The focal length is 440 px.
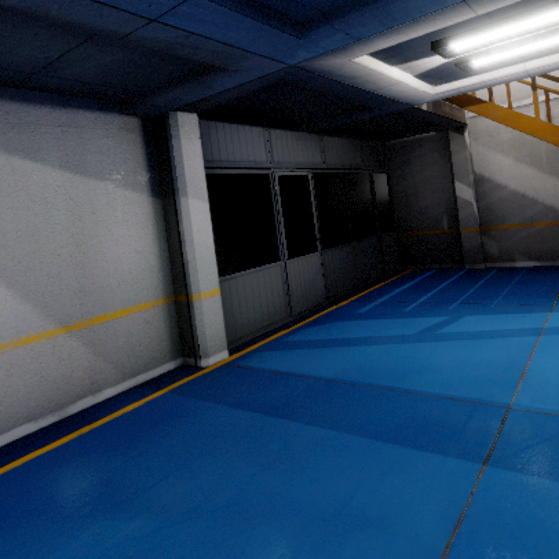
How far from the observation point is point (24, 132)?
5.05 m

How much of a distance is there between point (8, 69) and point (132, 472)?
164 inches

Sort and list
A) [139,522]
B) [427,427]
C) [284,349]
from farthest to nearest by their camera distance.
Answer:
1. [284,349]
2. [427,427]
3. [139,522]

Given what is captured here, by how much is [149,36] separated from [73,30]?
0.71 metres

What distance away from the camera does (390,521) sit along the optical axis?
3170 mm

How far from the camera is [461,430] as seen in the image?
163 inches

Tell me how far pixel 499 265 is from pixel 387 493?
9.66 metres

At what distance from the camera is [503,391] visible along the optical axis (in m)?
4.74

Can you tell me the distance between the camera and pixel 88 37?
3848 mm

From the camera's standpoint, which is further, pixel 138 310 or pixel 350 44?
pixel 138 310

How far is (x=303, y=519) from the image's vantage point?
130 inches

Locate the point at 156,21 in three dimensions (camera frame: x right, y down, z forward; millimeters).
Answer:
(-1002, -2105, 3332)

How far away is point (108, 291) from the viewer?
5.98 metres

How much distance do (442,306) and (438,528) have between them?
5.83 m

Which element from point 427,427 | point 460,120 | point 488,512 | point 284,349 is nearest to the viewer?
point 488,512

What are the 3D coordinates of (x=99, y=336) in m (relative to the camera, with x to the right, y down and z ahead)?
(-2.33, 0.69, 5.91)

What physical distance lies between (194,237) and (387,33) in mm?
3803

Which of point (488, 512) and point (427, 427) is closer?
point (488, 512)

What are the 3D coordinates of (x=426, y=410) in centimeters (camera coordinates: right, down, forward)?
(145, 126, 456)

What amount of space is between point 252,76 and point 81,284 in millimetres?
3375

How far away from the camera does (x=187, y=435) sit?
15.5ft

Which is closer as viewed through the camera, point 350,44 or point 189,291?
point 350,44

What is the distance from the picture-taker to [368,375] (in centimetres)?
564
